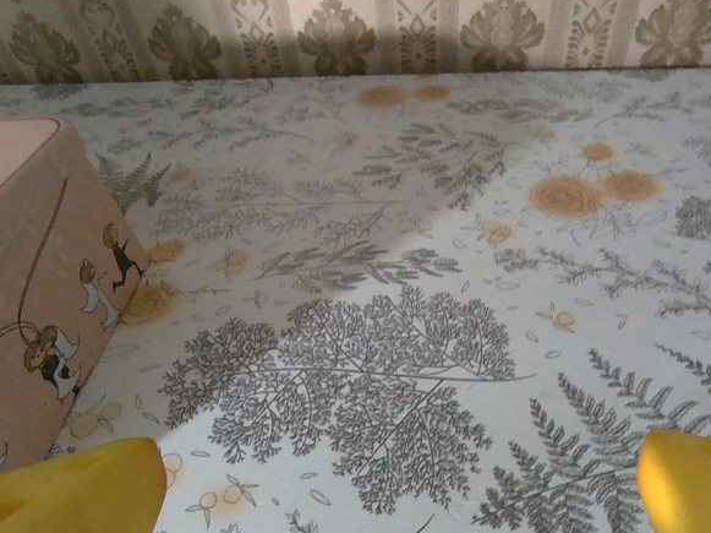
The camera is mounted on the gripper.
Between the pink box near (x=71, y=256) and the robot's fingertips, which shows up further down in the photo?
the robot's fingertips
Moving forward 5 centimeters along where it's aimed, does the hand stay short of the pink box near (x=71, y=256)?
yes
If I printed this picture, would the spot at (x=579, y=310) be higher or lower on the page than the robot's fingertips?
higher
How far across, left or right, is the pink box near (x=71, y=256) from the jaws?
14 centimeters to the left
